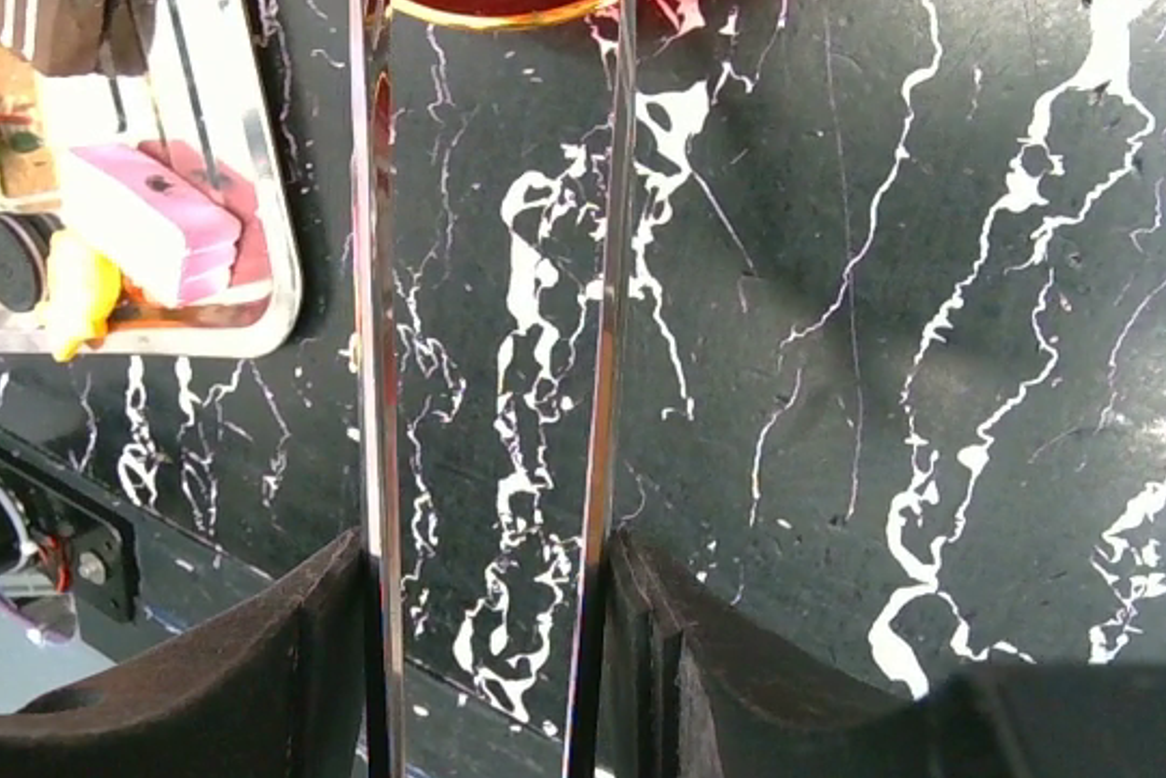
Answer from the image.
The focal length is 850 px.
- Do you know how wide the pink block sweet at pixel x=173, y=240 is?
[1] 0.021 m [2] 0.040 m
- [2]
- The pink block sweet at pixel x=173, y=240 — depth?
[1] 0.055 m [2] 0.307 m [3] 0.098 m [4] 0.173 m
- [2]
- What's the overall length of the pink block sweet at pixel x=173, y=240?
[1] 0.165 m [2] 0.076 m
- [2]
